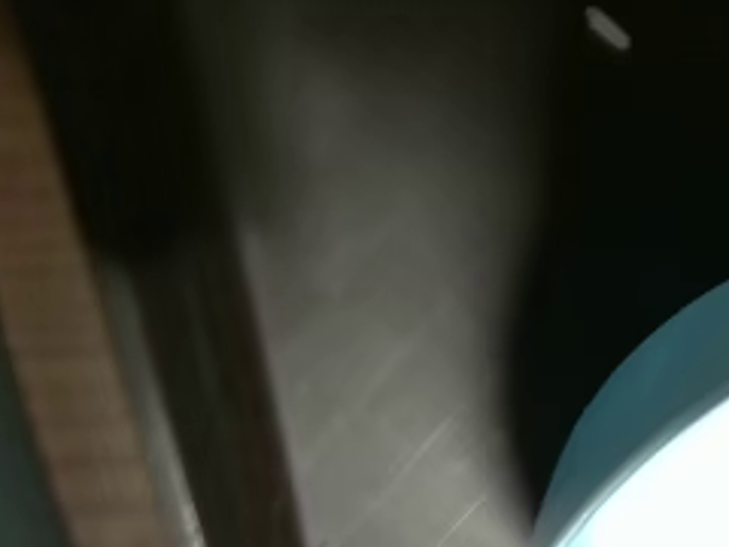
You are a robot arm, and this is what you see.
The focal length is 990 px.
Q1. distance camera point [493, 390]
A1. 0.141 meters

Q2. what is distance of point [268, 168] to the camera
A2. 0.133 meters

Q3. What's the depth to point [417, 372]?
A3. 0.141 meters

